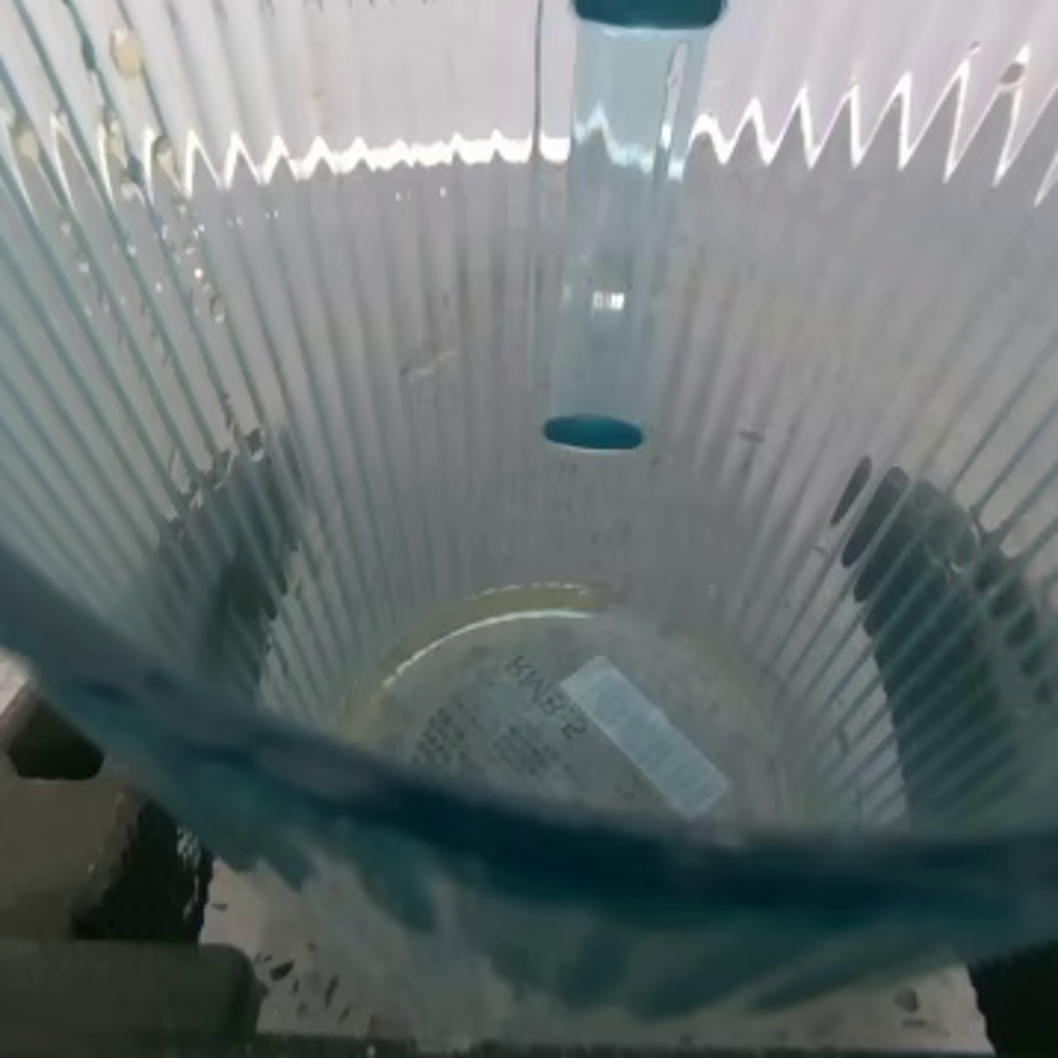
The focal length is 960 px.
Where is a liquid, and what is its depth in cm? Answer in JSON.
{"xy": [545, 698], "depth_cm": 15.2}
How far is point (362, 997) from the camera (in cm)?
13.2
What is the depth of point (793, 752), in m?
0.146
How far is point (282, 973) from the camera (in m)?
0.133
